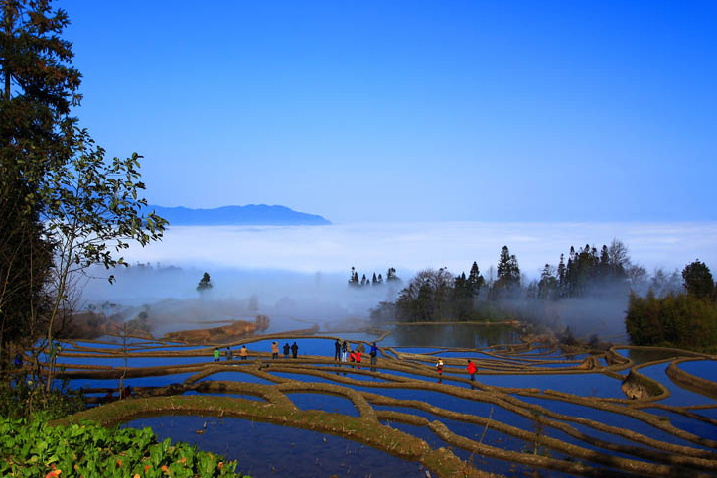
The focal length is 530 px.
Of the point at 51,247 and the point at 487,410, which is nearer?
the point at 51,247

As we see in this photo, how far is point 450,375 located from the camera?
40990mm

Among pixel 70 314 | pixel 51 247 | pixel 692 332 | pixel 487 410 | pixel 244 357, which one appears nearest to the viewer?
pixel 51 247

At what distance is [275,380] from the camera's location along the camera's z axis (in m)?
35.5

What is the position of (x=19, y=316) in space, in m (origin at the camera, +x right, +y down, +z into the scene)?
(-13.59, 3.14, 21.55)

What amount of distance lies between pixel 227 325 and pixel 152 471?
6831cm

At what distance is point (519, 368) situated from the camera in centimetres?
4534

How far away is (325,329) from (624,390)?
47.1 meters

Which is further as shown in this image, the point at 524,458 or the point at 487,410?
the point at 487,410

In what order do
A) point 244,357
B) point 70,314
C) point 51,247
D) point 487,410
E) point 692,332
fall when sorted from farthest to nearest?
point 692,332 > point 244,357 > point 487,410 > point 70,314 > point 51,247

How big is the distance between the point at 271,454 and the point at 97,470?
13.3 metres

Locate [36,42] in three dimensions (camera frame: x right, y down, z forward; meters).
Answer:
(-13.48, -8.25, 22.54)

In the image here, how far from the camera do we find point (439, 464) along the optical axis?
1980 centimetres

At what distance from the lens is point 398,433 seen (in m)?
23.0

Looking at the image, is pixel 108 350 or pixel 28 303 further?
pixel 108 350

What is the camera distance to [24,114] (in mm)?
20490

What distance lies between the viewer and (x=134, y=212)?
17.1m

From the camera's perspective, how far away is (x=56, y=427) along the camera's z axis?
10028 mm

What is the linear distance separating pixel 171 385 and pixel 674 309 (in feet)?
186

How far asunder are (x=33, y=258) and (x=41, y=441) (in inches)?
524

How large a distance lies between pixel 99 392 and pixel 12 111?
61.8 ft

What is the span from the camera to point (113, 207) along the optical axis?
17083mm

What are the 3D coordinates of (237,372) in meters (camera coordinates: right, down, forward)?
(-8.76, 9.76, 38.81)
